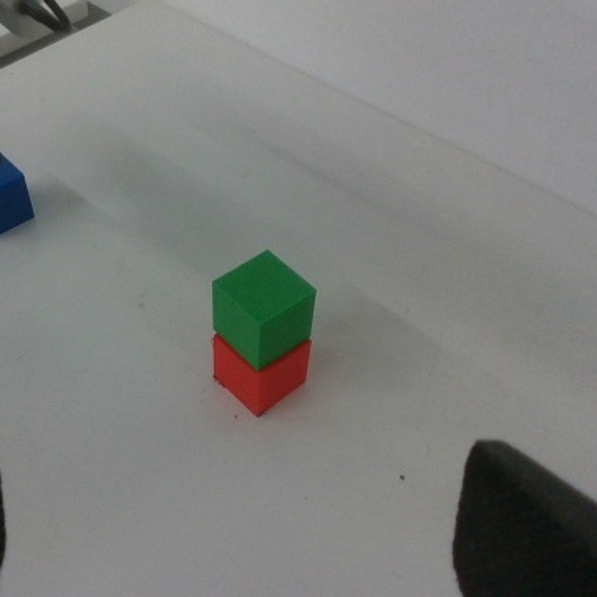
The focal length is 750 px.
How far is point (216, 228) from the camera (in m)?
0.679
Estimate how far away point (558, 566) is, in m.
0.090
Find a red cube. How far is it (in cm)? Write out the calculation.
Position in the image: (264, 387)
Edge pixels: (214, 374), (305, 379)
Size in pixels = √((305 - 214)² + (379 - 374)²) = 91 px
Physical size ≈ 6.8 cm
Depth = focal length · physical size / size in pixels = 750 · 6.8 / 91 = 56.0 cm
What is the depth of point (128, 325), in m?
0.608
